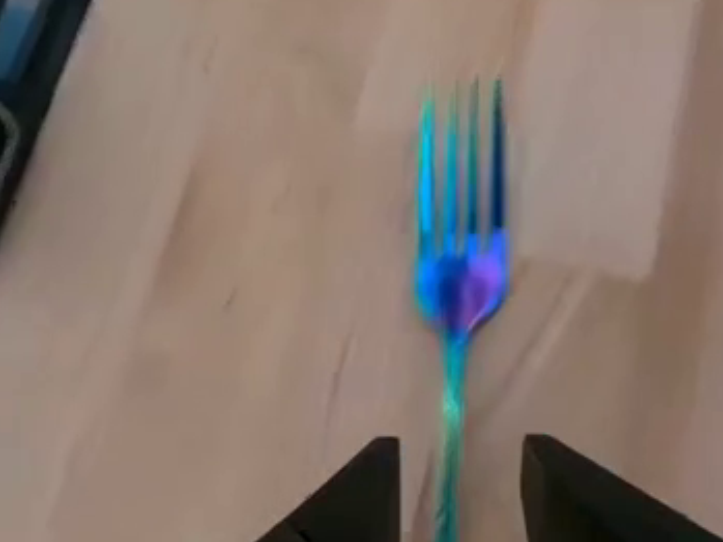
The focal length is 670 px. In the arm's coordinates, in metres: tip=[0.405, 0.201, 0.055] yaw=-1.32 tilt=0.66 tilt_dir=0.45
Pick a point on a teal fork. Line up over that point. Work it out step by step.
Teal fork: pixel (463, 247)
Spot straight below the gripper: (484, 486)
Gap right in the image ≈ -0.004 m
Gap up in the image ≈ 0.061 m
Image right, in the arm's axes = (cos(yaw), sin(yaw)) = (cos(-1.32), sin(-1.32)) = (0.248, -0.969)
Image up, in the arm's axes = (-sin(yaw), cos(yaw)) = (0.969, 0.248)
Move = gap right · image right + gap up · image up = -0.004 · (0.248, -0.969) + 0.061 · (0.969, 0.248) = (0.058, 0.019) m
New position = tip + move = (0.405, 0.201) + (0.058, 0.019) = (0.463, 0.220) m
Length of the move = √(0.058² + 0.019²) = 0.061 m
Already lined up (within 0.02 m)? 0.061 ≥ 0.02, so no
